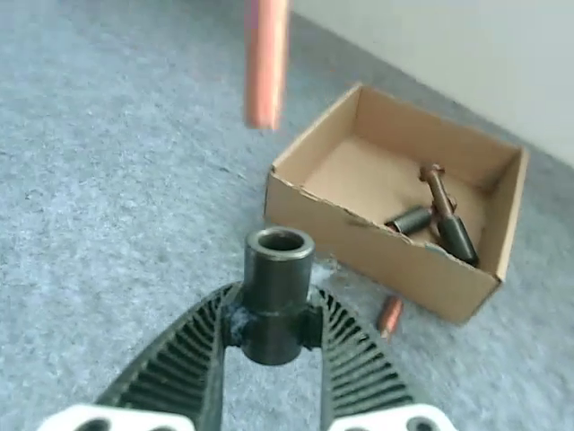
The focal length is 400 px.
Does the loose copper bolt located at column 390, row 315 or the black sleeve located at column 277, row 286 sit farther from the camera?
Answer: the loose copper bolt
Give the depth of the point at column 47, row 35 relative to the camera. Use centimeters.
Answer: 44.0 centimeters
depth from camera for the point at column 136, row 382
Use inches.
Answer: 3.1 inches
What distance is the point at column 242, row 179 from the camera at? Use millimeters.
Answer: 325 millimeters
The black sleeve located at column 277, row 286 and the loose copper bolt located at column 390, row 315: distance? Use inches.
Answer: 6.4 inches
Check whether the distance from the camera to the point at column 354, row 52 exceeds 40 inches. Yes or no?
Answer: no
